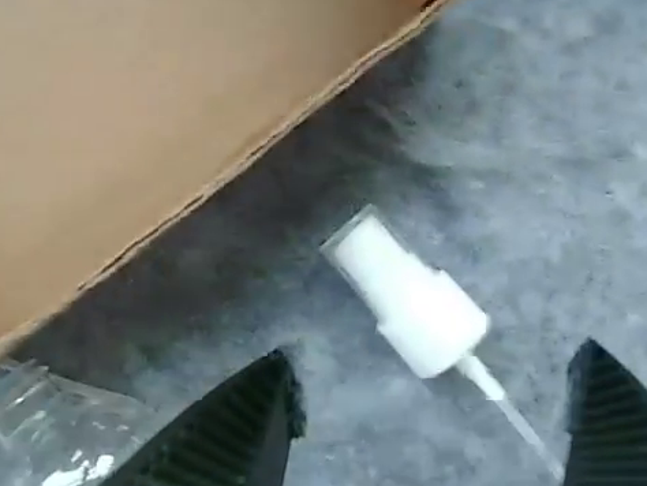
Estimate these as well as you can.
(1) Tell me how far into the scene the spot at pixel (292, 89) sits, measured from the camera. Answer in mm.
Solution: ~151 millimetres
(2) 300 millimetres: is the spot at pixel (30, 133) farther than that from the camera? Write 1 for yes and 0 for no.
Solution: 0
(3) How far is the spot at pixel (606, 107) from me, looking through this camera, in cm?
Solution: ~15.6 centimetres
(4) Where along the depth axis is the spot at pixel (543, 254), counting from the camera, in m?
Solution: ~0.159 metres
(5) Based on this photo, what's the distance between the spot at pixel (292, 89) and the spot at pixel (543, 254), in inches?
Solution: ~3.0 inches
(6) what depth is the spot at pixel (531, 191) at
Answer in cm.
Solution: ~15.7 centimetres
